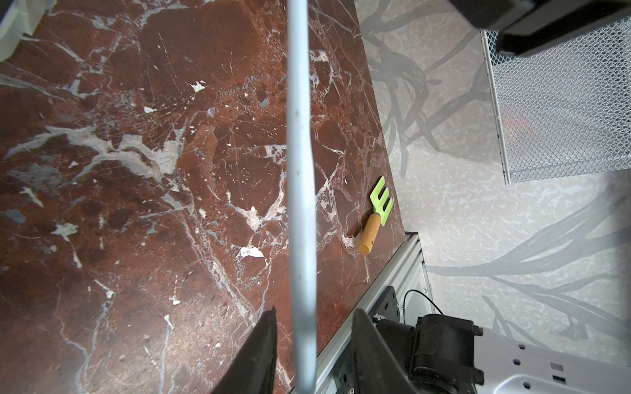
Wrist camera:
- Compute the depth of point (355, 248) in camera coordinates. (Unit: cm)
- I'd say 37.3 centimeters.
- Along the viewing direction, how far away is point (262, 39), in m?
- 0.275 meters, roughly.
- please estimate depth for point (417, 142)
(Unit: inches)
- The depth is 21.6 inches.
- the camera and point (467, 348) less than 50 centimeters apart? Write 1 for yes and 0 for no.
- 1
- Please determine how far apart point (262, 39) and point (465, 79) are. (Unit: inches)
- About 16.9 inches, straight-line.
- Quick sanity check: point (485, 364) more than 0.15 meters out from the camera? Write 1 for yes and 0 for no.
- 1
